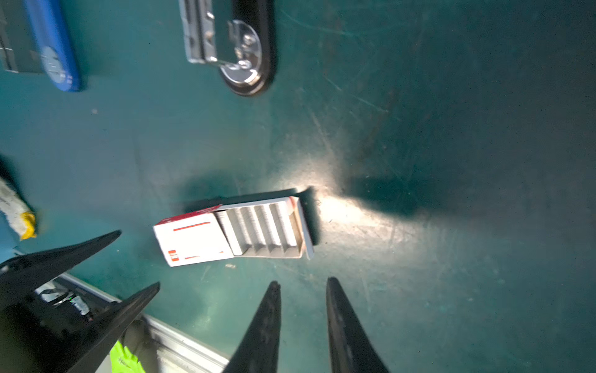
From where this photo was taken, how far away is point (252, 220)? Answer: Looking through the camera, point (252, 220) is about 16.1 centimetres away.
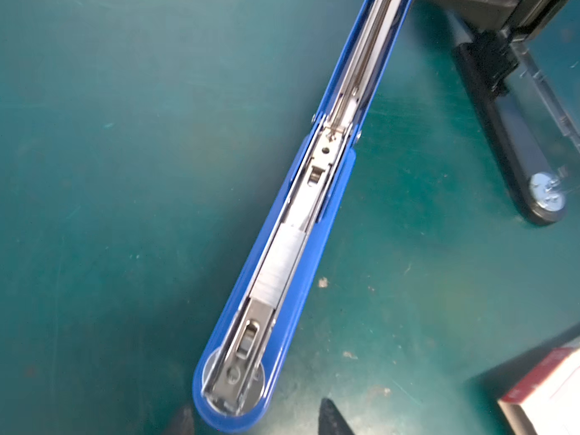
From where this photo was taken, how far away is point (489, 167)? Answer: Looking through the camera, point (489, 167) is about 23.5 centimetres away.
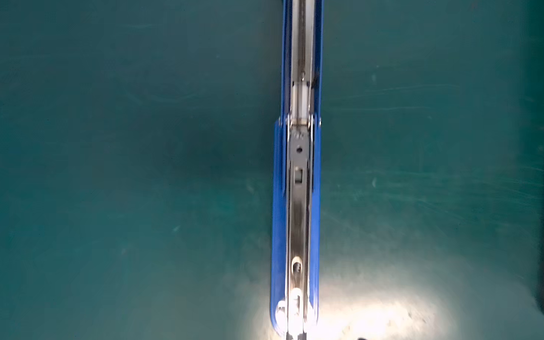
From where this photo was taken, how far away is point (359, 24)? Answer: Looking through the camera, point (359, 24) is about 18.4 centimetres away.
